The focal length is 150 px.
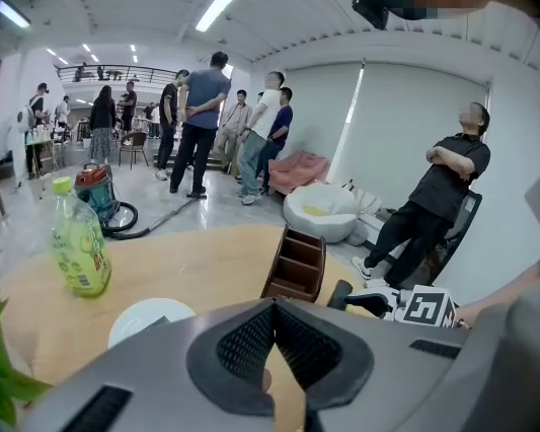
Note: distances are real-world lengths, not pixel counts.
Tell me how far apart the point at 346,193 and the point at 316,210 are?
456 mm

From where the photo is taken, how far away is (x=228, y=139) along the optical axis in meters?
3.089

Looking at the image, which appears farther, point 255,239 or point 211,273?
point 255,239

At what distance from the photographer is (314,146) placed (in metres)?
2.455

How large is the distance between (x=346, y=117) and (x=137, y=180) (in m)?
3.277

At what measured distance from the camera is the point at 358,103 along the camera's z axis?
71.21 inches

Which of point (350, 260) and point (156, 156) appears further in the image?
point (156, 156)

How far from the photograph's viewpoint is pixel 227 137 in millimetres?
3046

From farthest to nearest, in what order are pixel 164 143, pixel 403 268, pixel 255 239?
1. pixel 164 143
2. pixel 403 268
3. pixel 255 239

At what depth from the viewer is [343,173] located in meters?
2.135

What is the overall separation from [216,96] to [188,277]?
1.841 meters

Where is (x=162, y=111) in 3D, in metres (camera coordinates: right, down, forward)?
(-1.577, -1.566, 1.758)

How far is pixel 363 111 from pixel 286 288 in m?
2.601

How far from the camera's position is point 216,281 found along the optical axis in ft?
1.031

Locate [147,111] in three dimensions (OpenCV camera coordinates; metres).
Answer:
(-5.106, -4.456, 4.731)

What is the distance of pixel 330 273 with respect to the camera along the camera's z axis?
0.435 metres

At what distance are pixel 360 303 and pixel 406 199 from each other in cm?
198.7

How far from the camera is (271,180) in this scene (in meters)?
2.248

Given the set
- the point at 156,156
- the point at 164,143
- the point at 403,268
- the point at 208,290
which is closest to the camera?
the point at 208,290

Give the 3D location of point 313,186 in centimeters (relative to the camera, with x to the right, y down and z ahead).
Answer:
(59.8, -41.5, 205.0)

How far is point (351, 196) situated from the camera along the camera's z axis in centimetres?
175.1

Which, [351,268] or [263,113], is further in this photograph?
[263,113]

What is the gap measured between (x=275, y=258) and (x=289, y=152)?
9.581ft
